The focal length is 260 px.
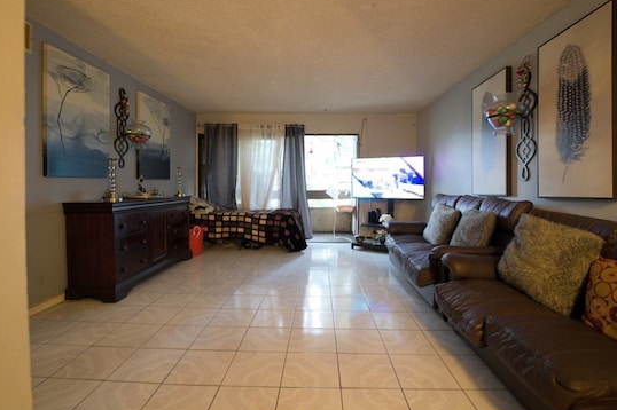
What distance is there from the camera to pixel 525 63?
6.74 feet

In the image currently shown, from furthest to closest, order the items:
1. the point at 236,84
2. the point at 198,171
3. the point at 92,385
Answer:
the point at 198,171, the point at 236,84, the point at 92,385

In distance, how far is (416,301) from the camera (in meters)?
2.36

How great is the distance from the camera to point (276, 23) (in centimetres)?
198

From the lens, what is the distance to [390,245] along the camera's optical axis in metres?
2.98

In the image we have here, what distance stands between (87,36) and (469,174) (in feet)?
13.4

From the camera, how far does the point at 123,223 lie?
2470mm

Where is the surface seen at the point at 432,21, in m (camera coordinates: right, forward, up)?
(0.98, 1.91, 1.45)

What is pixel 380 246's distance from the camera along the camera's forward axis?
4.03 meters

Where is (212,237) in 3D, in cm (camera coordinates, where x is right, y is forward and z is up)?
(-151, 418, -50)

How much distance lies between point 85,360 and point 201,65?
2.73 m

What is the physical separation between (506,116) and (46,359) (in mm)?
3743

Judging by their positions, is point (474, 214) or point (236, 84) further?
point (236, 84)

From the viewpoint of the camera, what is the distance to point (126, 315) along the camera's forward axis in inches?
85.3

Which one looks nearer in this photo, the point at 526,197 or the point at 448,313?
the point at 448,313

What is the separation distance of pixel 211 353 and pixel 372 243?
9.54ft

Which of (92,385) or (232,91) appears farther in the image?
(232,91)

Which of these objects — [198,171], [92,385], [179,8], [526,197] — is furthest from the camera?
[198,171]

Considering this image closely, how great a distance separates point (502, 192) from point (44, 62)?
4.21 m

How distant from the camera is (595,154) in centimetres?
155

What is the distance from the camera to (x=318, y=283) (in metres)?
2.80

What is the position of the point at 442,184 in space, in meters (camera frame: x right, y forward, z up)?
(2.01, 3.80, 0.32)

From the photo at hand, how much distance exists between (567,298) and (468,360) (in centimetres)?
65
